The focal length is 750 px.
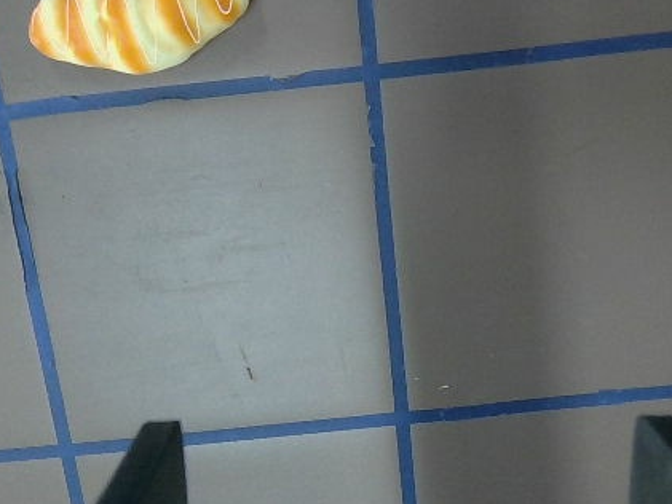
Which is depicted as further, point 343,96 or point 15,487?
point 15,487

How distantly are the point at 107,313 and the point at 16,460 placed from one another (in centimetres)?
13.4

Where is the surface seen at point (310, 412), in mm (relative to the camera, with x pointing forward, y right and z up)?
(527, -18, -113)

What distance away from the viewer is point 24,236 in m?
0.502

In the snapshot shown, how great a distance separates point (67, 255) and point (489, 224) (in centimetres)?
28.1

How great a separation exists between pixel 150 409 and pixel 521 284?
0.891ft

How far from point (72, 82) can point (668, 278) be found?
1.344 feet

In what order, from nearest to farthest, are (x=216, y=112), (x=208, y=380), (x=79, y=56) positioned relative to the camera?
(x=79, y=56) → (x=216, y=112) → (x=208, y=380)

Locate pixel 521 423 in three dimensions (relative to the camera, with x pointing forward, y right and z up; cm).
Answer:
(52.4, 13.1, -12.1)

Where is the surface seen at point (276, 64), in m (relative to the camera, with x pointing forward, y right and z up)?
(0.471, -0.037, 0.118)

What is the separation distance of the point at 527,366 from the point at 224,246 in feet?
0.733

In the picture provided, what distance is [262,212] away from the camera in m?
0.494

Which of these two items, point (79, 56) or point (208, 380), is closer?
point (79, 56)

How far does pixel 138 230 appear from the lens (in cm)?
49.9

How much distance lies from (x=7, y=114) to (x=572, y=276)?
384 millimetres

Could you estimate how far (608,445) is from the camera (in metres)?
0.526

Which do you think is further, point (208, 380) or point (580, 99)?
point (208, 380)

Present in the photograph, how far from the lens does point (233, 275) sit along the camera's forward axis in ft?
1.655

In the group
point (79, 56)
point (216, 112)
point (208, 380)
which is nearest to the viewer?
point (79, 56)

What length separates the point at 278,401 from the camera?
1.724 ft

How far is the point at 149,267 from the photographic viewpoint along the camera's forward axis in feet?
1.656

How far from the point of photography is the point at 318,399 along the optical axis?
1.720ft

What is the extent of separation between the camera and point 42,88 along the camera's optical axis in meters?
0.479
